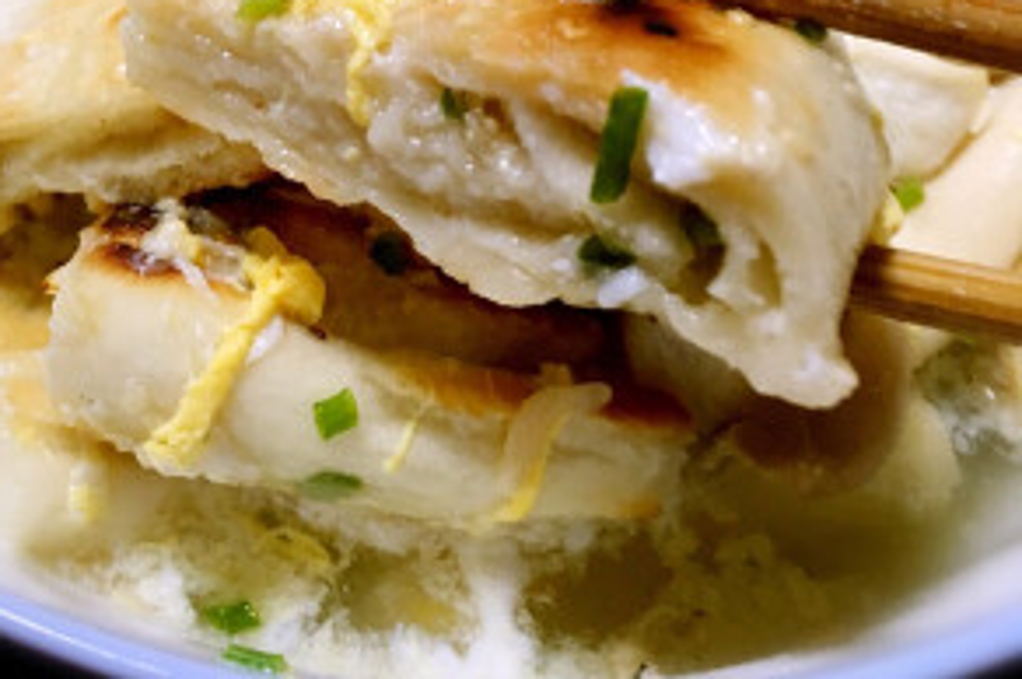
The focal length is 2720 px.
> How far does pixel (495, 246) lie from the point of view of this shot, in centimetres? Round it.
25 centimeters.
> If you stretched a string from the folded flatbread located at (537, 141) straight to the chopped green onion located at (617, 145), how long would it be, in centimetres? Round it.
1 centimeter.
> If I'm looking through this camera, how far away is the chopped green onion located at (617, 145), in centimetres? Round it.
24 centimeters.
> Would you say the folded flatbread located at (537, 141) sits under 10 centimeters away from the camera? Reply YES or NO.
NO.
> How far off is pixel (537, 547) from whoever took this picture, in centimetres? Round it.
28 centimeters.
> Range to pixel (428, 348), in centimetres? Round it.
27 centimeters.
